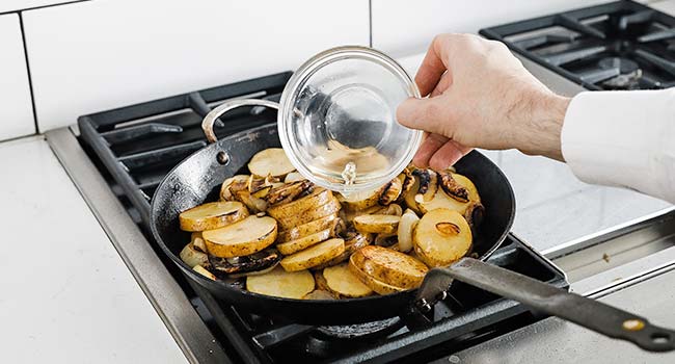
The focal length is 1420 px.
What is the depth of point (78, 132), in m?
1.379
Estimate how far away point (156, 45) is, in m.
1.401
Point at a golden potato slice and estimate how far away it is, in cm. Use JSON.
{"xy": [389, 266], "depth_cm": 104.7}
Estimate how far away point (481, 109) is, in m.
1.054
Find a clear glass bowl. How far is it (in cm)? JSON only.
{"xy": [348, 119], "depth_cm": 113.1}
